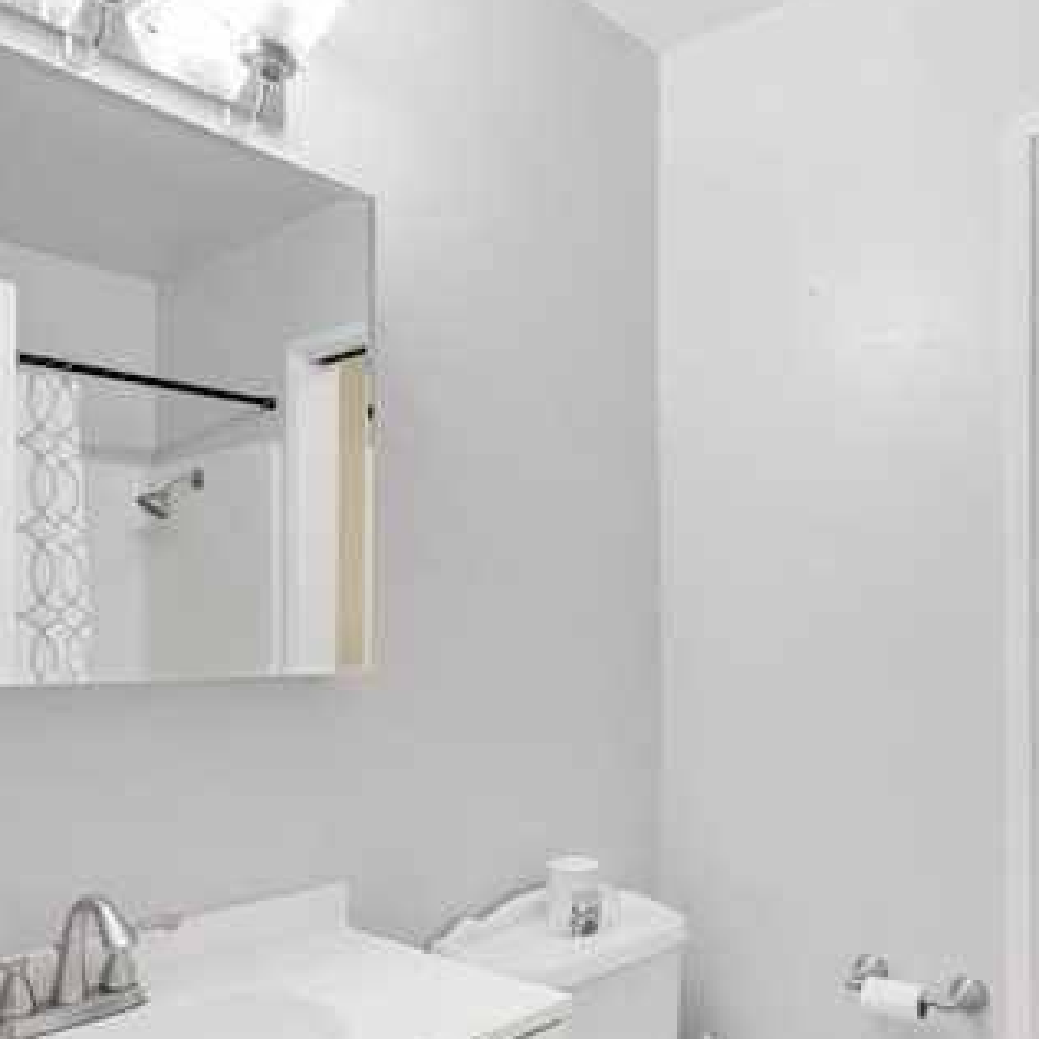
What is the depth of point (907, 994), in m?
1.646
